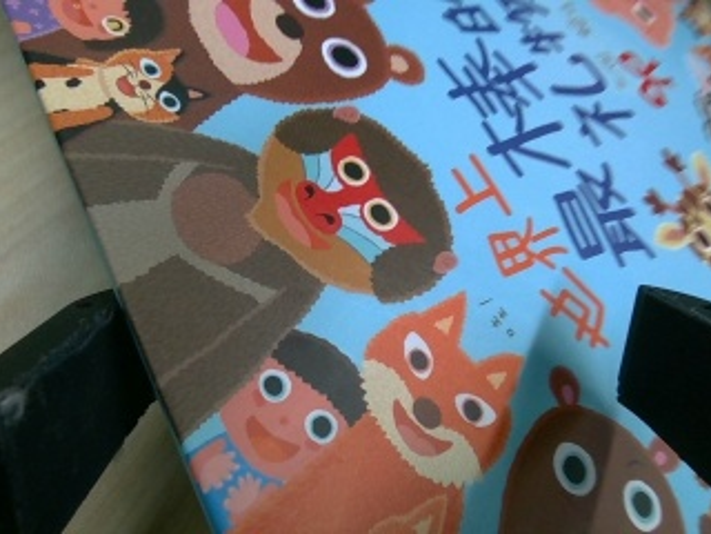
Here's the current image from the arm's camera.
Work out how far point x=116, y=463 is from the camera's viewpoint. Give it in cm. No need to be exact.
~11 centimetres
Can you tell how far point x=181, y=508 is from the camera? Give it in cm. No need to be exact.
~11 centimetres
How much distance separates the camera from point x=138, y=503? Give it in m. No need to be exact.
~0.11 metres
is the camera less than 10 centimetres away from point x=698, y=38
nope
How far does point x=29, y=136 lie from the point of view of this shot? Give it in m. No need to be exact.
~0.13 metres
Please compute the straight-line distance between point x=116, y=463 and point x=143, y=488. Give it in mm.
~8 millimetres
